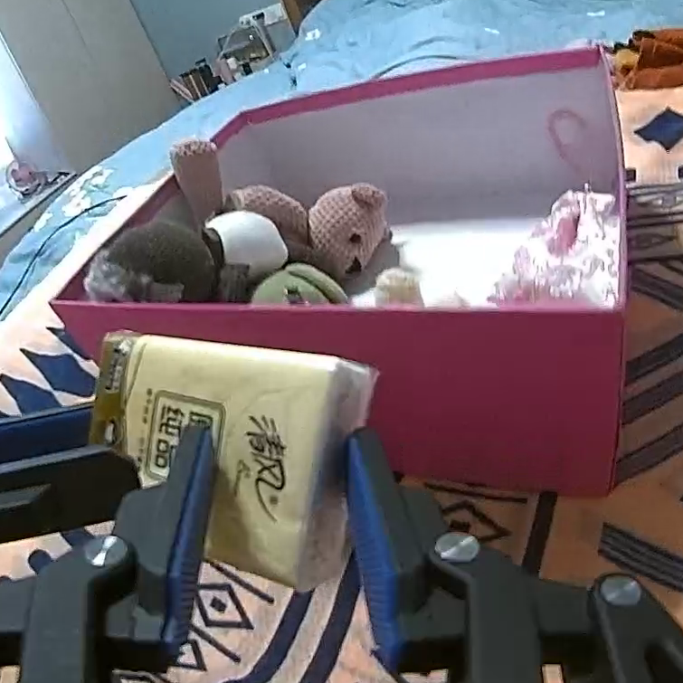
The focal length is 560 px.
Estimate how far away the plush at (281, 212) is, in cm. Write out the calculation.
Real size: about 14.5 cm
Edge pixels: (178, 185), (384, 240)
Size in pixels = sqrt((384 - 178)^2 + (240 - 185)^2) = 213 px
Depth = focal length * real size / size in pixels = 560 * 14.5 / 213 = 38.1 cm
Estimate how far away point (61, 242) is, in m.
1.09
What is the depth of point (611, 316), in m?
0.14
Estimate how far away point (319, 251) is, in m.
0.36
